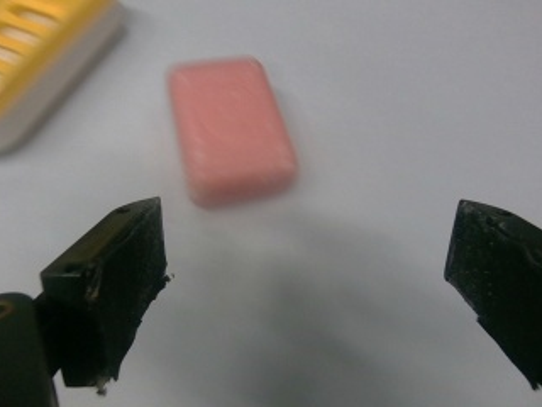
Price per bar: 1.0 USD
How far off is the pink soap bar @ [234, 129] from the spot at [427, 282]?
4.6 inches
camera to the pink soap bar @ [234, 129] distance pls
6.8 inches
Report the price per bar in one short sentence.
The price per bar is 1.0 USD.
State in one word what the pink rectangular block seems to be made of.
Soap
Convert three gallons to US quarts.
12 quarts
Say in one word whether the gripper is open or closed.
Open
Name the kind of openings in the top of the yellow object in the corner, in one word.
Slots
